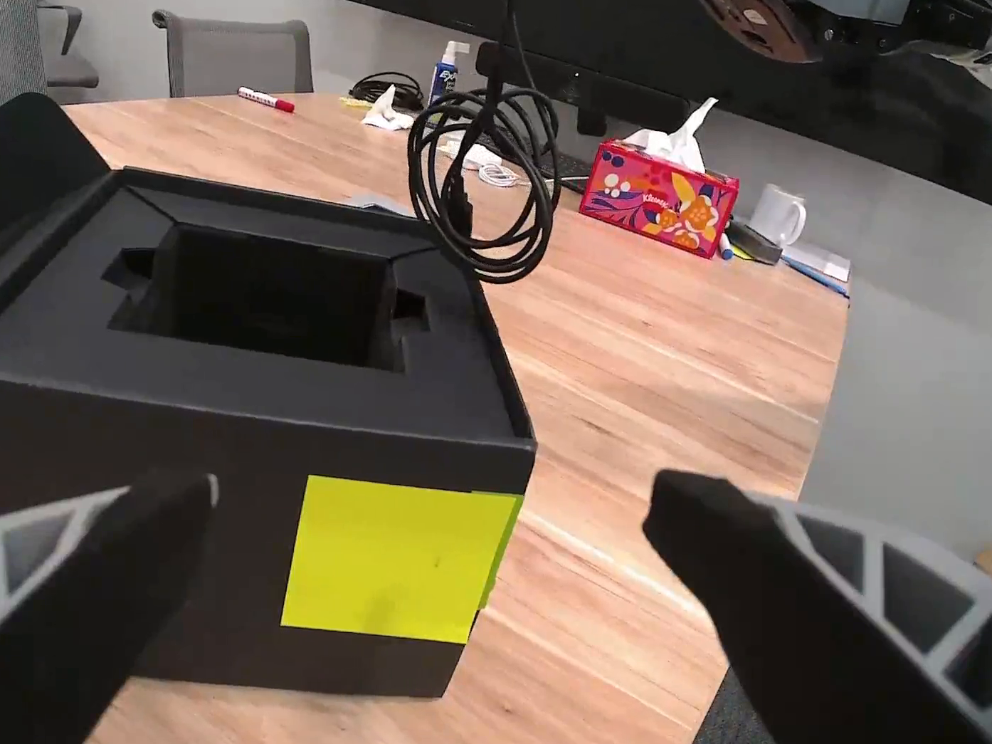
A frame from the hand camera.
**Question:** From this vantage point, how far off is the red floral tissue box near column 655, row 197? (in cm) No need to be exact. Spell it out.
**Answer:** One hundred ten centimetres.

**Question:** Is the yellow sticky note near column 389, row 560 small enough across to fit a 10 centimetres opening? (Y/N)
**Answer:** Y.

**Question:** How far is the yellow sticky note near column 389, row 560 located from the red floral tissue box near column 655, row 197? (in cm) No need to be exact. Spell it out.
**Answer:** Ninety-five centimetres.

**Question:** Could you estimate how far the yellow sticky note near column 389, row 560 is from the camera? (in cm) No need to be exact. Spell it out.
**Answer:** Twenty-six centimetres.

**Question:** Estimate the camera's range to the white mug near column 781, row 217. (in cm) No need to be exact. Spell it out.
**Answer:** One hundred twenty-four centimetres.

